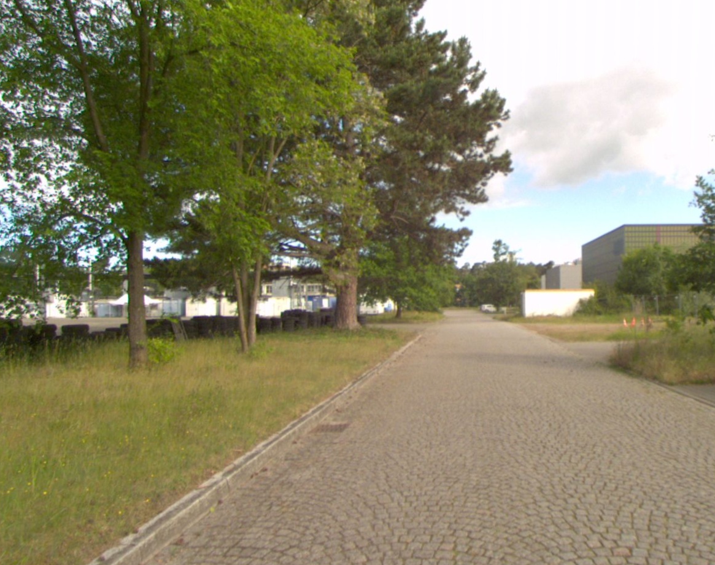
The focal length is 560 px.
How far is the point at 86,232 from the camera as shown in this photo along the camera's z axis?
12112 mm

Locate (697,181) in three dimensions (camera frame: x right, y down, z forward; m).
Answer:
(7.82, -2.32, 11.73)

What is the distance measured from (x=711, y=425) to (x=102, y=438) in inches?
305

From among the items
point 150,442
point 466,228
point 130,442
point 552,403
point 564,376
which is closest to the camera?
point 150,442

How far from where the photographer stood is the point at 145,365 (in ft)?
36.9

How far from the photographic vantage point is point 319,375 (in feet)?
38.6

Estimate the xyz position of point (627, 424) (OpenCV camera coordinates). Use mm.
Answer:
(3844, 2016, 7273)

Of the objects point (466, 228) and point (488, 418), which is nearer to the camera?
point (488, 418)

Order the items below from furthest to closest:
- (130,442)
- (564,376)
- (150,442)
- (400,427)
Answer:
(564,376), (400,427), (130,442), (150,442)

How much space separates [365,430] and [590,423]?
10.5 feet

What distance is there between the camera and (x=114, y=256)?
1138 cm

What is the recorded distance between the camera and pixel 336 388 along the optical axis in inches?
418

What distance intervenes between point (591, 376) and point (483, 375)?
8.36 ft

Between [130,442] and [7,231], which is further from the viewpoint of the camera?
[7,231]

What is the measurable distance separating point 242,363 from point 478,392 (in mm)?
6062

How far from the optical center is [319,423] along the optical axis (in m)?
8.18

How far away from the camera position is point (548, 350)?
61.5 ft

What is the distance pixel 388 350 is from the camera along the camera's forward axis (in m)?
18.3

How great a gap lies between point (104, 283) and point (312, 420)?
6258 mm

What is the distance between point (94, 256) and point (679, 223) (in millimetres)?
62279

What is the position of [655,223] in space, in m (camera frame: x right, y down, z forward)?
(34.11, -6.70, 58.82)

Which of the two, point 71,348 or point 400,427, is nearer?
point 400,427

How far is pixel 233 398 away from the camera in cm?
898
